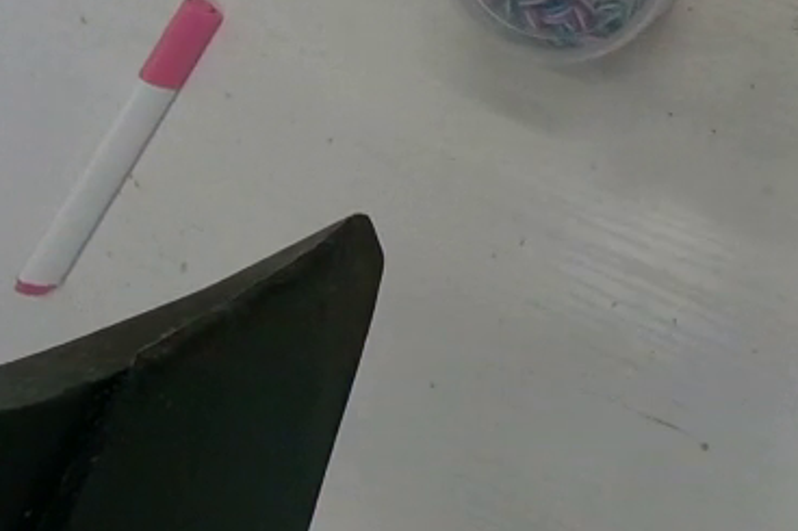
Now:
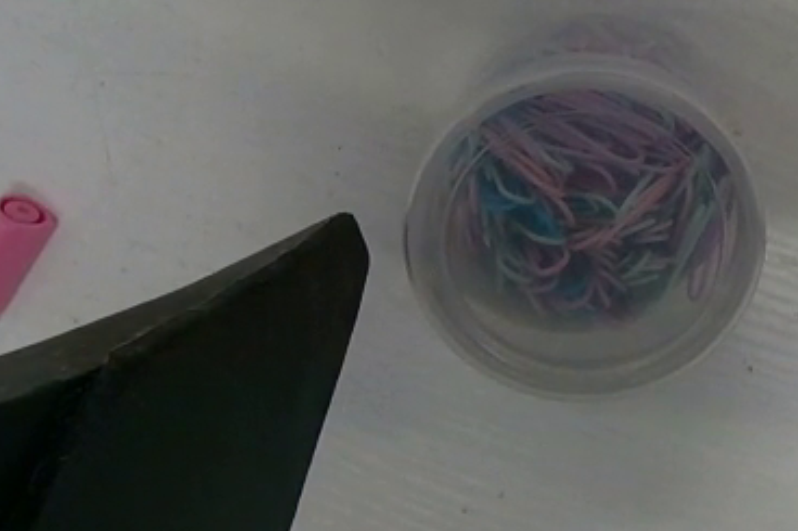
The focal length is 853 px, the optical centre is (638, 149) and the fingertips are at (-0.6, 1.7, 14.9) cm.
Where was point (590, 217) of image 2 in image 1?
out of view
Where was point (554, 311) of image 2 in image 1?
[544, 25]
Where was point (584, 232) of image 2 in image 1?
out of view
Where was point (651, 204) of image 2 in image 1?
out of view
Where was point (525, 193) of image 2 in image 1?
out of view
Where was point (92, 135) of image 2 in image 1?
out of view
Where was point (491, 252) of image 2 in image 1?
out of view
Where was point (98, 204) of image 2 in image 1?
[249, 4]
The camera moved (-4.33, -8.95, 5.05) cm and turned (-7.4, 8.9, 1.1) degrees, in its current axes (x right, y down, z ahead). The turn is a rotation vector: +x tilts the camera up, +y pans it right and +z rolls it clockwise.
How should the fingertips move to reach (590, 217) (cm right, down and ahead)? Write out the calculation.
In image 1: out of view, so can't triangulate
Estimated depth ≈ 16.5 cm
Right of the camera = (x - centre x) * depth / focal length = (590 - 638) * 16.5 / 853 = -0.9 cm
Down from the camera = (y - centre y) * depth / focal length = (217 - 149) * 16.5 / 853 = 1.3 cm
Offset = (right, down, depth) - fingertips = (-0.9, 1.3, 16.5) - (-0.6, 1.7, 14.9) = (-0.3, -0.4, 1.6) cm
Between the fingers? maybe
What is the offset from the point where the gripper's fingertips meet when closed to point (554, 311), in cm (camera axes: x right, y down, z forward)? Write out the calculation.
In image 1: (544, 25)
Lens distortion: small
With the camera's turn undone = (544, 25) rotated by (7.4, -8.9, -1.1) degrees = (398, -93)
Parallax in y = -93 - 311 = -404 px
Pixels from centre = -93 - 149 = -242 px
Depth = (focal length * move down - pixels from centre * move ahead) / parallax = (853 * (-8.95) - (-242) * 5.05) / (-404) = (-7634.35 - (-1222.1)) / (-404) = -6412.25 / (-404) = 15.9 cm
Right of the camera = (x - centre x) * depth / focal length = (554 - 638) * 15.9 / 853 = -1.6 cm
Down from the camera = (y - centre y) * depth / focal length = (311 - 149) * 15.9 / 853 = 3.0 cm
Offset = (right, down, depth) - fingertips = (-1.6, 3.0, 15.9) - (-0.6, 1.7, 14.9) = (-1.0, 1.3, 1.0) cm
Between the fingers? maybe
